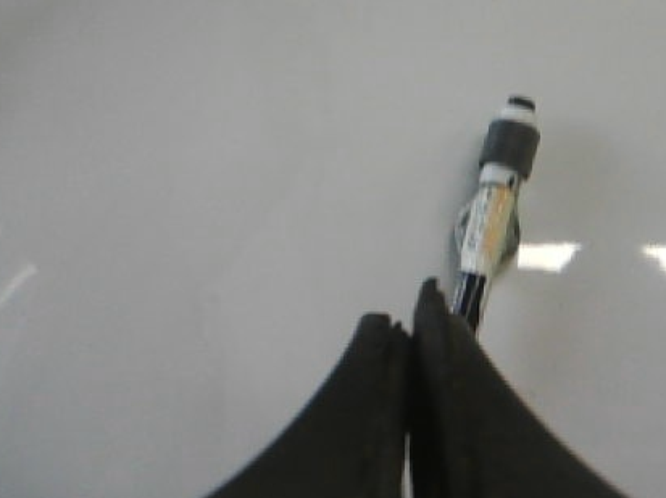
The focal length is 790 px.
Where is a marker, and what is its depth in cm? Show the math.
Position in the image: (487, 221)
Endpoints: (466, 206), (516, 218)
Size in pixels = sqrt((516 - 466)^2 + (218 - 206)^2) = 51 px
Actual size ≈ 2.3 cm
Distance = focal length * actual size / size in pixels = 790 * 2.3 / 51 = 35.6 cm
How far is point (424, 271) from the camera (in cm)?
36.6
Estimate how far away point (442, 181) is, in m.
0.37
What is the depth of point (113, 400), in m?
0.37
